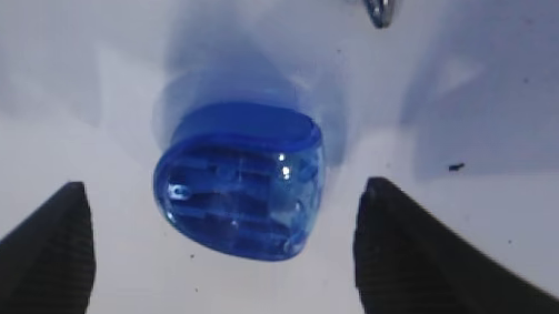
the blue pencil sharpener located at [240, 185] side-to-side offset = right by 5 mm
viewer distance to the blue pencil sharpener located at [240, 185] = 126 mm
